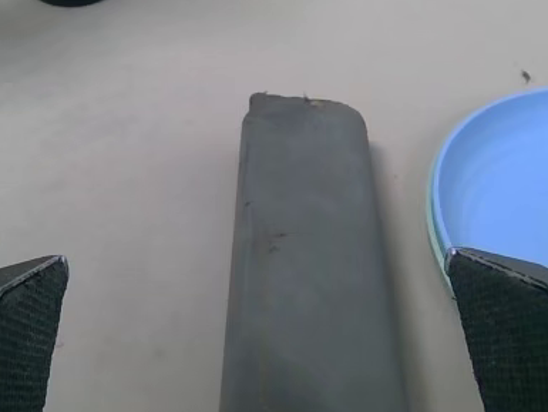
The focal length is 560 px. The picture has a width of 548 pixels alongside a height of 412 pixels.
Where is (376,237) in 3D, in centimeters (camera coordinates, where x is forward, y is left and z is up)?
(23.0, -4.0, -1.3)

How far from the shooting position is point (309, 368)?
187 millimetres

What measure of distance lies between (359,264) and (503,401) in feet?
0.437

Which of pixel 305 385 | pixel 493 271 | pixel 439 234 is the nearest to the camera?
pixel 493 271

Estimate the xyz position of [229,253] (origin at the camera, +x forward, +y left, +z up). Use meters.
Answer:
(0.244, 0.019, -0.021)

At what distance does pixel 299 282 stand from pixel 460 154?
4.16 inches

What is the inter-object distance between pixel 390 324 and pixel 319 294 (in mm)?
27

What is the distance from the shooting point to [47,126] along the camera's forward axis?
29.2 centimetres

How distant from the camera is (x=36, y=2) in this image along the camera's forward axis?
0.373 m

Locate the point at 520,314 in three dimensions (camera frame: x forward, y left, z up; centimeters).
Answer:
(8.3, -3.5, -1.5)

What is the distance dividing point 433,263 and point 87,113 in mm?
191

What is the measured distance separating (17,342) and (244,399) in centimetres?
11.4

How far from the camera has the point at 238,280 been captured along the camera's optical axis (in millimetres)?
211

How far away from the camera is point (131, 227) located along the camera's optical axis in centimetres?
25.0

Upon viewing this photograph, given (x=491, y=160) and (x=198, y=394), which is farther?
(x=491, y=160)

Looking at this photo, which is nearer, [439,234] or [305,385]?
[305,385]

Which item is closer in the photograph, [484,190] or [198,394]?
[198,394]

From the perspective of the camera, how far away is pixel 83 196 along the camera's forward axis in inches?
10.31

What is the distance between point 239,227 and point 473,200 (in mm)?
103

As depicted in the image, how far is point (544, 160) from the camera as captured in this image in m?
0.277

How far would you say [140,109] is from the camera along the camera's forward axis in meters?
0.302

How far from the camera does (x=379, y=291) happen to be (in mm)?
212

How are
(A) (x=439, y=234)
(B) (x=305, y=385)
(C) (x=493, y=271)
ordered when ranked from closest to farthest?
(C) (x=493, y=271)
(B) (x=305, y=385)
(A) (x=439, y=234)
